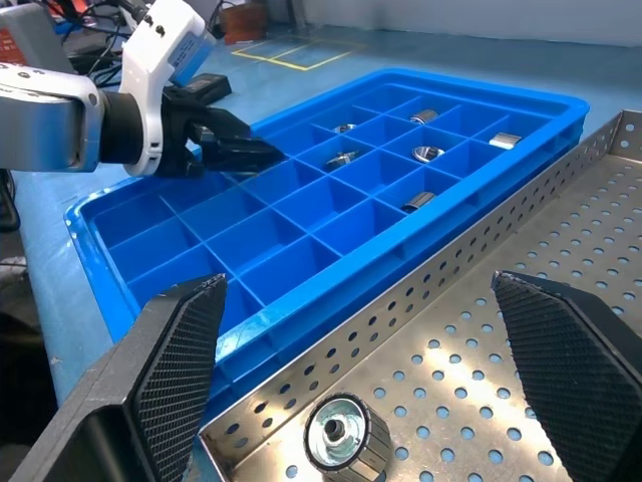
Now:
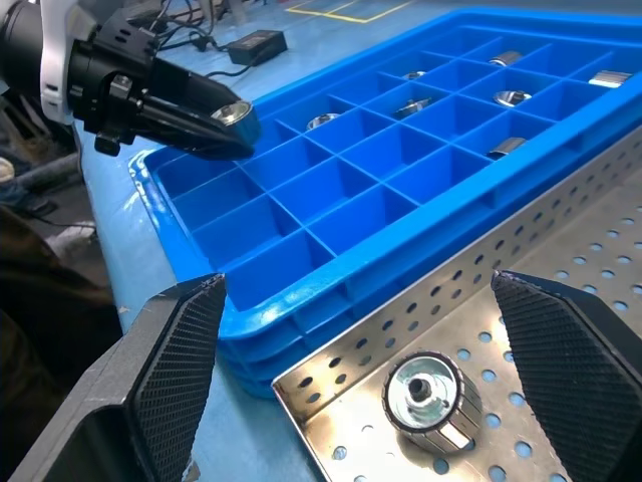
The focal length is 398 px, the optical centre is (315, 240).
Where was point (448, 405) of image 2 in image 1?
[359, 442]
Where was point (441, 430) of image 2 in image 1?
[352, 466]
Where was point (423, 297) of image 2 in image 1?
[342, 342]
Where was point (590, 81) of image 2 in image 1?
[490, 142]
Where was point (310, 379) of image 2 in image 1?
[236, 425]
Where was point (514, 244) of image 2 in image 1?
[423, 290]
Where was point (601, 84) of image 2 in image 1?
[498, 145]
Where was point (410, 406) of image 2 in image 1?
[327, 445]
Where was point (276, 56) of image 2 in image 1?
[219, 99]
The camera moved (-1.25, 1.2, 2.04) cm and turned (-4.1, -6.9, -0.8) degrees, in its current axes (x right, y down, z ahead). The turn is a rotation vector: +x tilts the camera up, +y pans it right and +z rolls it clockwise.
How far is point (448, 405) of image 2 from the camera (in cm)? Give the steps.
Same point in image 1: (359, 442)
Lens distortion: small
Corrected for the turn = (359, 442) rotated by (4.1, 6.9, 0.8) degrees = (404, 412)
Parallax in x = 404 - 448 = -44 px
Pixels from centre = 404 - 315 = 89 px
Depth = (focal length * move right - pixels from centre * move ahead) / parallax = (398 * (-1.25) - 89 * 2.04) / (-44) = (-497.5 - 181.56) / (-44) = -679.06 / (-44) = 15.4 cm
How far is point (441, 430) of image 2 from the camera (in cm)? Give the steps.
Same point in image 1: (352, 466)
Lens distortion: small
Corrected for the turn = (352, 466) rotated by (4.1, 6.9, 0.8) degrees = (396, 434)
Parallax in x = 396 - 441 = -45 px
Pixels from centre = 396 - 315 = 81 px
Depth = (focal length * move right - pixels from centre * move ahead) / parallax = (398 * (-1.25) - 81 * 2.04) / (-45) = (-497.5 - 165.24) / (-45) = -662.74 / (-45) = 14.7 cm
